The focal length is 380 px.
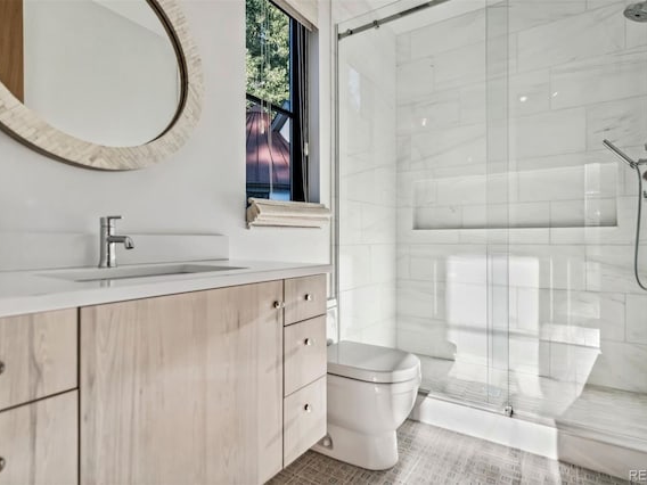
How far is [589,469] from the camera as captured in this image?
160 centimetres

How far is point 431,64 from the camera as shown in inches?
98.8

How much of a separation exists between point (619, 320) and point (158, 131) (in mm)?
2290

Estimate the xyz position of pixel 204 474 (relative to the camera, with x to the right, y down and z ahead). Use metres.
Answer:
(-0.27, 0.54, 0.90)

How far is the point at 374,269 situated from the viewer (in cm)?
250

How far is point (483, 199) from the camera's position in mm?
2280

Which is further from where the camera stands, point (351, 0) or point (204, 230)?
point (351, 0)

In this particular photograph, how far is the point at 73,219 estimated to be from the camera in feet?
3.67

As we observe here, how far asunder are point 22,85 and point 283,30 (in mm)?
1341

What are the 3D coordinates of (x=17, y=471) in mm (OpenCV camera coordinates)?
(-463, 348, 601)

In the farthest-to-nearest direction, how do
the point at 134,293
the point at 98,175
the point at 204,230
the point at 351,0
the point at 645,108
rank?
the point at 351,0 > the point at 645,108 > the point at 204,230 > the point at 98,175 > the point at 134,293

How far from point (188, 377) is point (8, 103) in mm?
801

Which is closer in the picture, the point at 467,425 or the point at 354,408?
the point at 354,408

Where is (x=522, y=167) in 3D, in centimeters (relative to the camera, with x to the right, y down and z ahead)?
(112, -42, 211)

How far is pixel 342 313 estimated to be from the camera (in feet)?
7.52

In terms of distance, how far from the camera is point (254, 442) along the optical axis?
104 cm

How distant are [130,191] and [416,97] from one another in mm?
1977

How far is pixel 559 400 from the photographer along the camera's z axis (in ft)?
6.29

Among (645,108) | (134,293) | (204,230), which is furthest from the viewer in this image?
(645,108)

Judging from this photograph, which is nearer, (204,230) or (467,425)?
(204,230)

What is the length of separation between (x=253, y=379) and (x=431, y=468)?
3.55ft

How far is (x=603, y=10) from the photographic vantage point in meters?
1.95

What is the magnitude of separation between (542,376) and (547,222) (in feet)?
2.76
